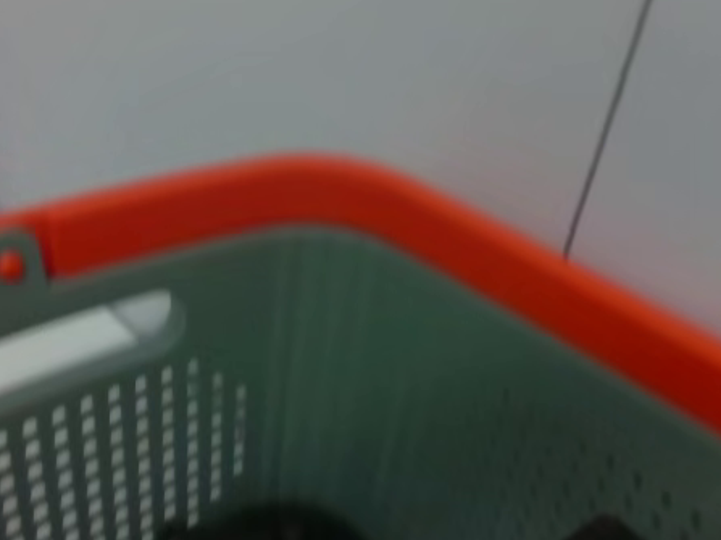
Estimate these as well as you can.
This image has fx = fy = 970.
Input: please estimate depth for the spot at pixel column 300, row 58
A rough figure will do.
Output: About 0.38 meters.
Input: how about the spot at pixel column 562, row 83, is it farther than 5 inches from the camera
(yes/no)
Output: Yes.
